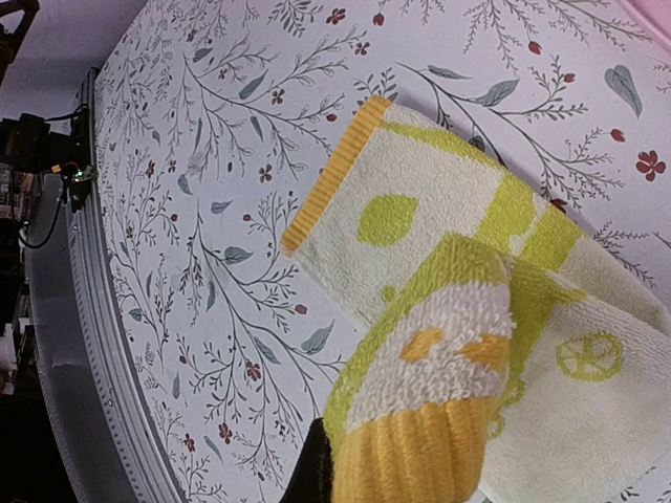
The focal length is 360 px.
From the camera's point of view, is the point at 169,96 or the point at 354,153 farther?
the point at 169,96

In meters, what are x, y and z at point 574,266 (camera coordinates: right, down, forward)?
(0.111, 0.008, 0.142)

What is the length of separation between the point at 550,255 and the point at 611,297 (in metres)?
0.04

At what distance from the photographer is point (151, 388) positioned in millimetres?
325

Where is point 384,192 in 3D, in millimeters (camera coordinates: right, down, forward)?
(27, -32, 201)

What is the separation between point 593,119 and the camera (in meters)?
0.15

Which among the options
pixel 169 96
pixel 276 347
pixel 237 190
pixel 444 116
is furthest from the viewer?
pixel 169 96

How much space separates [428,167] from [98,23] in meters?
0.68

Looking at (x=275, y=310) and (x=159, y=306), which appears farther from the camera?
(x=159, y=306)

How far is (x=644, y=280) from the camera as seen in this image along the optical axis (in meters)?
0.13

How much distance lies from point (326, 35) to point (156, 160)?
222mm

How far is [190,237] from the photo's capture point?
29.8cm

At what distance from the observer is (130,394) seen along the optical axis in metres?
0.35

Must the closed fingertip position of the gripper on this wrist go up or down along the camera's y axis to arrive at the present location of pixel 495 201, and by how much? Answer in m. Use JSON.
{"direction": "up", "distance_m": 0.076}

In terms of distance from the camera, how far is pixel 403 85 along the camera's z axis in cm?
20.5

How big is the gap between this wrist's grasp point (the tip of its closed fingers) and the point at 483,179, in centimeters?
13.7

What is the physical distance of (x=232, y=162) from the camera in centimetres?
27.7

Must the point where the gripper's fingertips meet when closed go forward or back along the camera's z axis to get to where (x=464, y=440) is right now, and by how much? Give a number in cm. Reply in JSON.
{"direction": "back", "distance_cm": 3.7}

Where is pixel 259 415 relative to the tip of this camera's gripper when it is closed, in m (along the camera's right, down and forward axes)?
(-0.060, 0.074, 0.153)

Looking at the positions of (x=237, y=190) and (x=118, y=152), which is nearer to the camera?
(x=237, y=190)

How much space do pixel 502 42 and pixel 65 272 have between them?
0.66m

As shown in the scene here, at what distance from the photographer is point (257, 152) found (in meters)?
0.26

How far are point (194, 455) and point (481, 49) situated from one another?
0.40m

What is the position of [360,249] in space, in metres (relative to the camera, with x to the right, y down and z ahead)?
(0.013, 0.001, 0.209)

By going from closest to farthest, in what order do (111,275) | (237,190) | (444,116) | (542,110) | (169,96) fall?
(542,110)
(444,116)
(237,190)
(169,96)
(111,275)

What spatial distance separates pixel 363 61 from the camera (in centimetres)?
22.1

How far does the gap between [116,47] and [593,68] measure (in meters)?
0.67
